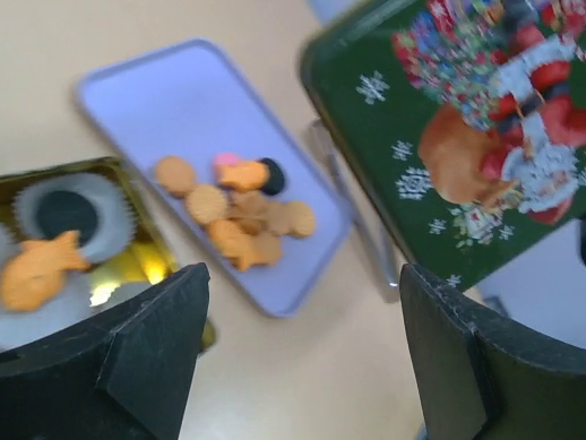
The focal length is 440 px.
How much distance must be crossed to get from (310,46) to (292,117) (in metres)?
0.47

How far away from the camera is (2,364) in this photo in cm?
7.2

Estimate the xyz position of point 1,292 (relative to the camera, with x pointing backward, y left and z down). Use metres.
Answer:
(-0.304, 0.193, 0.048)

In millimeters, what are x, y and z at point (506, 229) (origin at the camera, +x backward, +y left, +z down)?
(-239, -119, 5)

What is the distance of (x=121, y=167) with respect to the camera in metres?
0.38

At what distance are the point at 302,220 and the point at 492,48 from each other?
0.37m

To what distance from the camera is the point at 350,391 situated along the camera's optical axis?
0.48m

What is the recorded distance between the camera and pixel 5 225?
1.083ft

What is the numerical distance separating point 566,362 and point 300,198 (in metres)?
0.51

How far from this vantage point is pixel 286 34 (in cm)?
74.0

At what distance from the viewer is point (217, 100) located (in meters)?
0.55

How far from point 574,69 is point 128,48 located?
0.45m

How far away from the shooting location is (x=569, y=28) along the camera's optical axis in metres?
0.19

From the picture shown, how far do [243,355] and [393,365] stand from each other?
0.22 meters

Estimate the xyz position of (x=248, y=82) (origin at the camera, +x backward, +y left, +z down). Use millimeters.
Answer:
(-592, 58, -183)

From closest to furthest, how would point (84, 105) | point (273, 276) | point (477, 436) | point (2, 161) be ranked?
point (477, 436) → point (2, 161) → point (84, 105) → point (273, 276)

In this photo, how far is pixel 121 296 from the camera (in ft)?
1.09

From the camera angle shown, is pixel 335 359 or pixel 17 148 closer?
pixel 17 148

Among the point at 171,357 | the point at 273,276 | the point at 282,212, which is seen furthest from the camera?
the point at 282,212

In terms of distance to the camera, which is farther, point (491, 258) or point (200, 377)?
point (200, 377)

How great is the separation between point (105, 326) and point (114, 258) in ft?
0.96

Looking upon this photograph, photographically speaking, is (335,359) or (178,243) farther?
(335,359)

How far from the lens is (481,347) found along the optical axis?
0.251 feet
